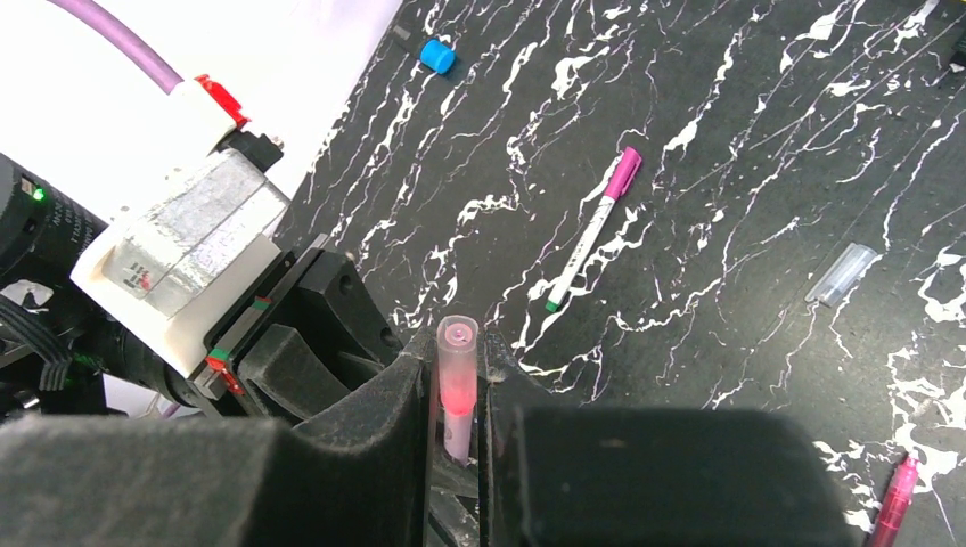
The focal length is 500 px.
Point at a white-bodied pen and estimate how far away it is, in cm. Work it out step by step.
Location: (629, 165)
Edges: (553, 311), (635, 151)
Apparent size = sqrt((635 - 553)**2 + (311 - 151)**2) = 180 px
True size ~ 13.9 cm
Distance from the camera = focal length * true size / apparent size = 500 * 13.9 / 180 = 38.6 cm
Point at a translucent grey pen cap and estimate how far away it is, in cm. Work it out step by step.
Location: (850, 267)
Edges: (820, 302), (866, 247)
Apparent size = sqrt((866 - 820)**2 + (302 - 247)**2) = 72 px
True size ~ 4.1 cm
Distance from the camera = focal length * true size / apparent size = 500 * 4.1 / 72 = 28.5 cm
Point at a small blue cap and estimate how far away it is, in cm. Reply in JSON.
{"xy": [438, 56], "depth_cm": 50.0}
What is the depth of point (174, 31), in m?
0.47
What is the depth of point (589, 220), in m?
0.40
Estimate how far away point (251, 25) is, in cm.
50.9
